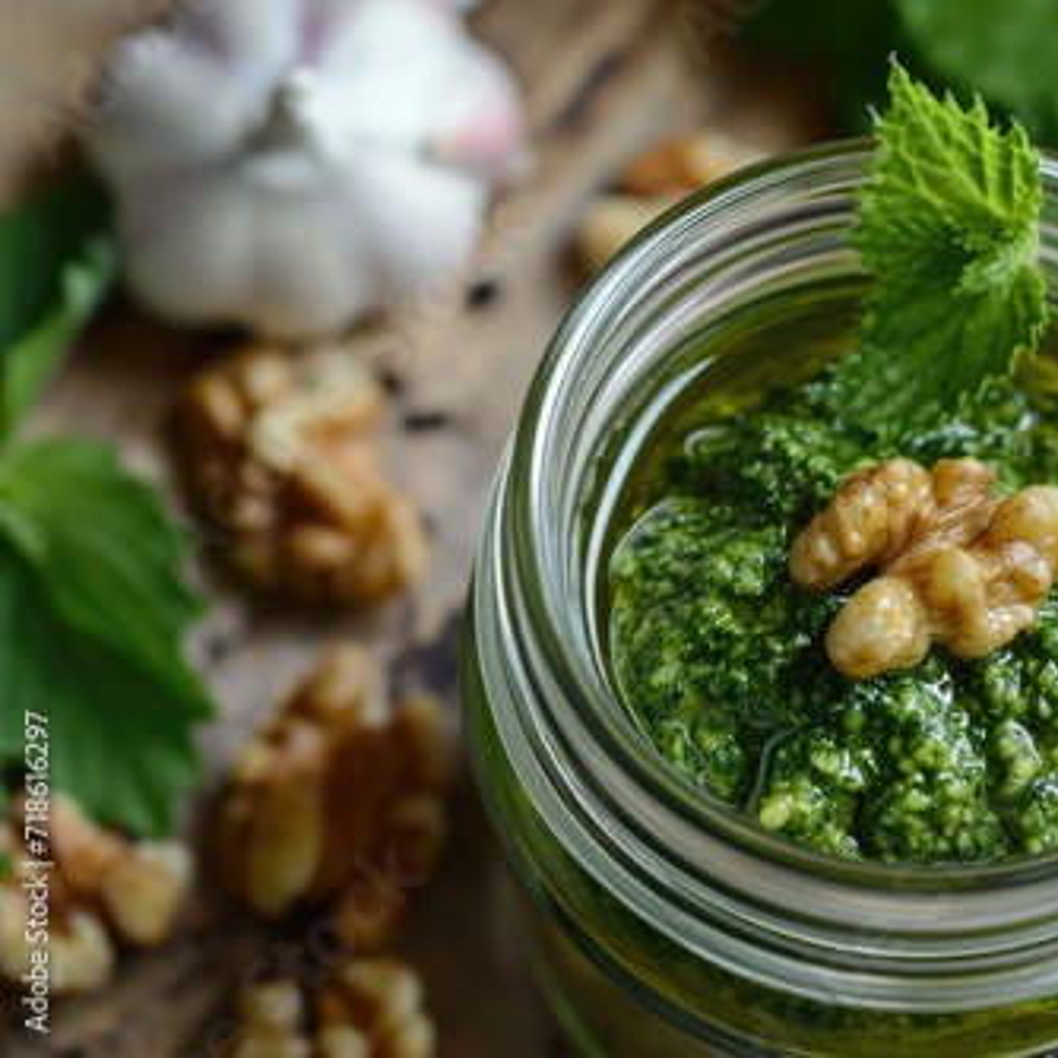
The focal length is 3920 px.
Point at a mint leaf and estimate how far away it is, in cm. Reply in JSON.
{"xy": [942, 264], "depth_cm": 40.8}
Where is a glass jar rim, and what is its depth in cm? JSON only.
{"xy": [913, 888], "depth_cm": 36.8}
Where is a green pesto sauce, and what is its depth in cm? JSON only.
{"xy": [939, 711], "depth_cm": 39.6}
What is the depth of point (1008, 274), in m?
0.403
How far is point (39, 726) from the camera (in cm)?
48.9
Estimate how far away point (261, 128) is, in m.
0.504
